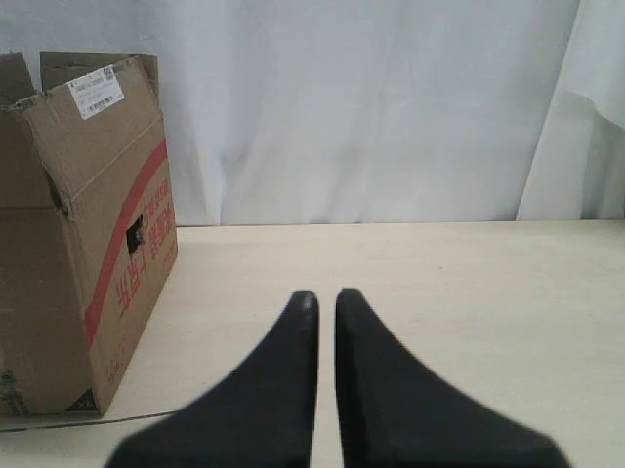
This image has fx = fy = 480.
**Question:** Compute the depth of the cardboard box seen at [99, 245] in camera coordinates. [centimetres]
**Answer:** 36.6 cm

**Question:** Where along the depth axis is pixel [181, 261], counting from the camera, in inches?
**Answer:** 23.9 in

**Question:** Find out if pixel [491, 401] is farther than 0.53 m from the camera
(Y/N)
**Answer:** N

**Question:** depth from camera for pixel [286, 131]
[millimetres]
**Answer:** 642 mm

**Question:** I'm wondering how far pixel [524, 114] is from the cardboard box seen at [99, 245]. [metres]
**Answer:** 0.552 m

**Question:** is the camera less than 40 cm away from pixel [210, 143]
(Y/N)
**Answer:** N

